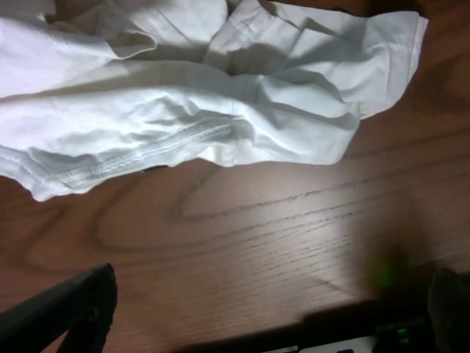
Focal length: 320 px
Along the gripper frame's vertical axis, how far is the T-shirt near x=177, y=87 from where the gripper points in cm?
up: 4.0
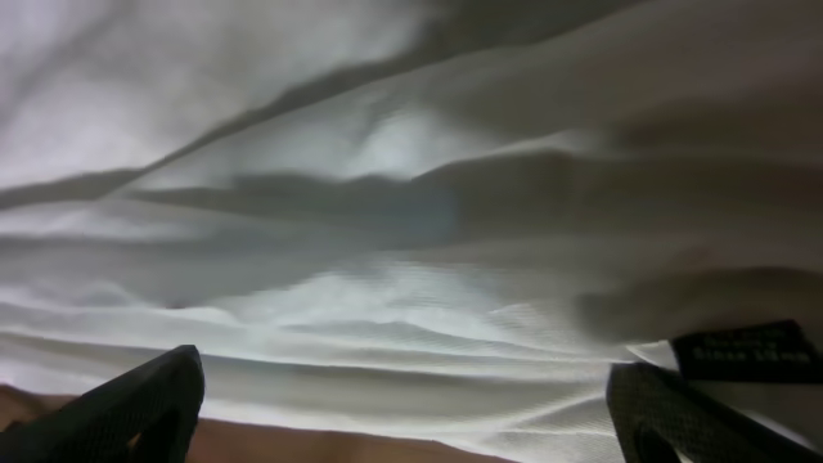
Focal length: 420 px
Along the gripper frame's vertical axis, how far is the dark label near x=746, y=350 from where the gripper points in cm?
up: 1.3
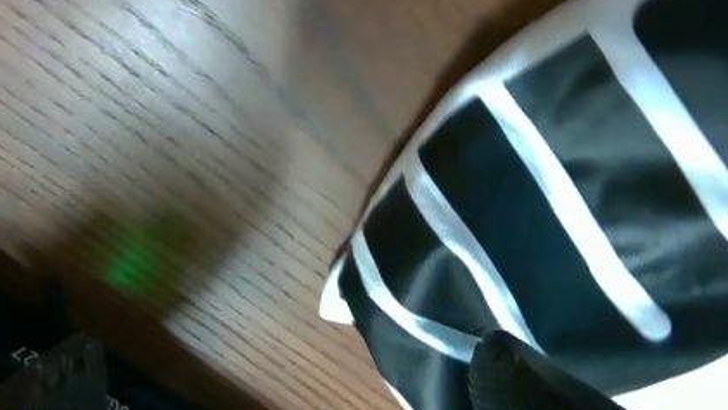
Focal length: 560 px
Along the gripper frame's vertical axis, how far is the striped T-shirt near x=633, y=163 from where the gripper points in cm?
up: 1.7
